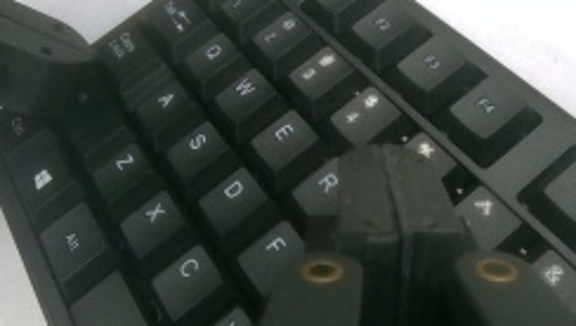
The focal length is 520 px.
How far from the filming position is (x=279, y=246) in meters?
0.117

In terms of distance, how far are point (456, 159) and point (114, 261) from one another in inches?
3.37

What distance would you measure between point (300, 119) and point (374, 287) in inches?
2.55

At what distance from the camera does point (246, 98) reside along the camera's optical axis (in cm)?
13.9

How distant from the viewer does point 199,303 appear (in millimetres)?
117

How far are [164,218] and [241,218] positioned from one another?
21mm

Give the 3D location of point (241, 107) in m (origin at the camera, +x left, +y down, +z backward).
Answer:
(0.012, -0.015, -0.138)

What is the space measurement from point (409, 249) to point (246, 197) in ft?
0.198

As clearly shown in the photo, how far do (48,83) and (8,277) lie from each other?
5.8 centimetres

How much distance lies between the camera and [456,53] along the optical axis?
0.126 metres

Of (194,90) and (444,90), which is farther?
(194,90)

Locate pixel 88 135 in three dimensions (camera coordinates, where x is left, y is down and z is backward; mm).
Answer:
(56, -8, -151)

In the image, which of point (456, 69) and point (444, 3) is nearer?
point (456, 69)

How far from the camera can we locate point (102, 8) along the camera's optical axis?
206 millimetres

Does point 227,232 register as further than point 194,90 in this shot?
No

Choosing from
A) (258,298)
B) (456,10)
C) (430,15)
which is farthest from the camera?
(456,10)

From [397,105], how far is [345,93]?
1.4cm

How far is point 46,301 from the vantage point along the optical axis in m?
0.134

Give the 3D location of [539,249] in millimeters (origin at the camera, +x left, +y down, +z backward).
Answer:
(-51, 18, -100)

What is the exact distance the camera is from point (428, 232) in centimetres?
7.0

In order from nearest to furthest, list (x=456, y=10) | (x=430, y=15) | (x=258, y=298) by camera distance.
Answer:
(x=258, y=298), (x=430, y=15), (x=456, y=10)

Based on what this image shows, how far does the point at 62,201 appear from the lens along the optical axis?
14.3cm

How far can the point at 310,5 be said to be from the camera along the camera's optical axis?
0.150 m
